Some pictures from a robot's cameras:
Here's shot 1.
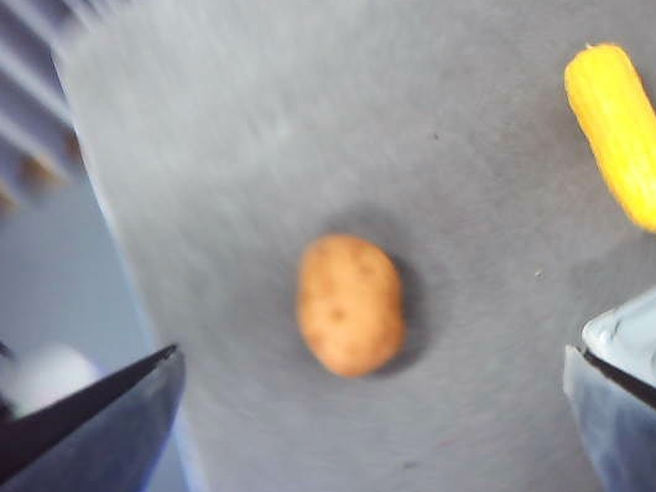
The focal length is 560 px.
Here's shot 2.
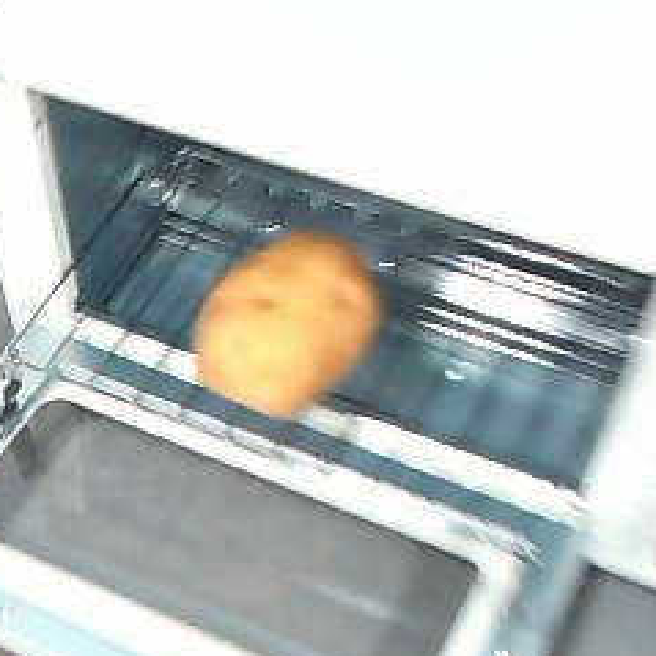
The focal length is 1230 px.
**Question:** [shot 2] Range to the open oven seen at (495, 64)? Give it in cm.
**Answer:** 45.4 cm

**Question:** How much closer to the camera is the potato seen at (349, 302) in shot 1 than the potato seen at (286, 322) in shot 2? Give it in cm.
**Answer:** 16.8 cm

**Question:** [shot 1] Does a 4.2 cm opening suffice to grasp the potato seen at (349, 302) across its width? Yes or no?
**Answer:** no

